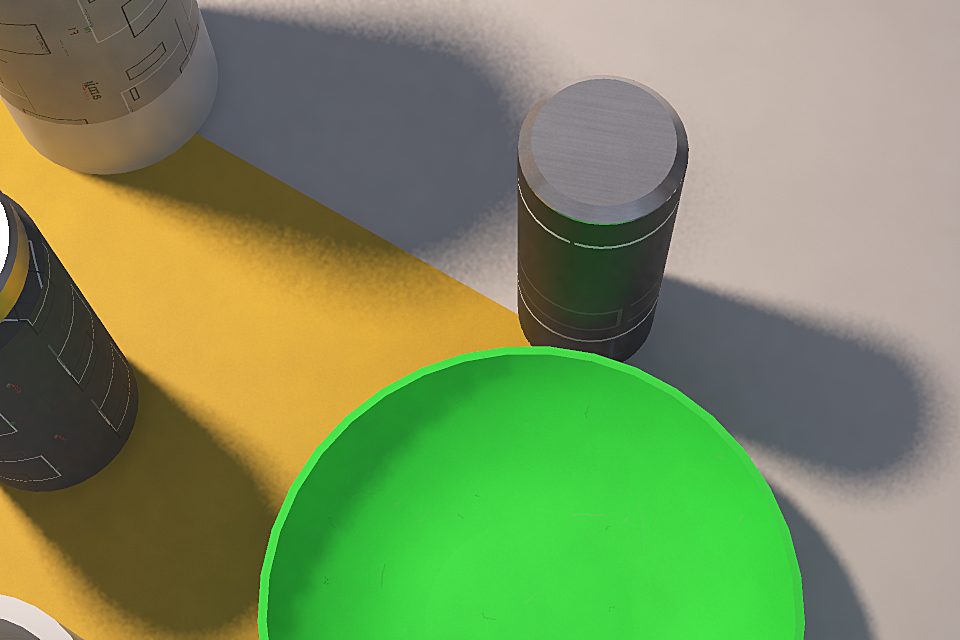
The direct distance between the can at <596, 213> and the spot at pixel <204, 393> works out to 19.6 centimetres.
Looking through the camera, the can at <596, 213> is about 43.9 centimetres away.
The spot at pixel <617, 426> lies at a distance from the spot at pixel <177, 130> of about 22.0 centimetres.
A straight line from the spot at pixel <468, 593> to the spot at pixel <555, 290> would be 11.7 centimetres long.
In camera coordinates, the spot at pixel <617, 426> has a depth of 52.7 centimetres.
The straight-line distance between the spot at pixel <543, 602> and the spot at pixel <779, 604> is 8.5 centimetres.
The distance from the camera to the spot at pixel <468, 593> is 52.3 centimetres.
